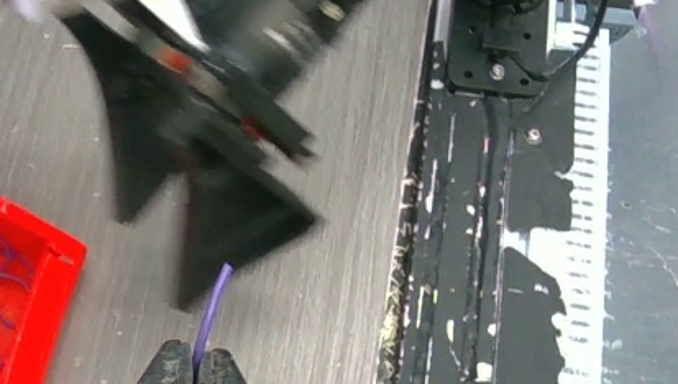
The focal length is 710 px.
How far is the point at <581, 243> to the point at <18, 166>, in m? approx 0.401 m
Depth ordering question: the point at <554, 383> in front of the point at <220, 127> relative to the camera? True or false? false
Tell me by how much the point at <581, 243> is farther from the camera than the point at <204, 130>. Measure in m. It's 0.266 m deeper.
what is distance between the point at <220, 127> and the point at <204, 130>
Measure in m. Roughly 0.007 m in a straight line.
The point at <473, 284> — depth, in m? Close to 0.500 m.
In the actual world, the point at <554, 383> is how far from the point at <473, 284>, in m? Roughly 0.080 m in a straight line.
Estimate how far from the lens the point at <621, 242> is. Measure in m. The point at <621, 242> sits about 0.523 m away.
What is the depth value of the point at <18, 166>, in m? Somewhere near 0.495 m.
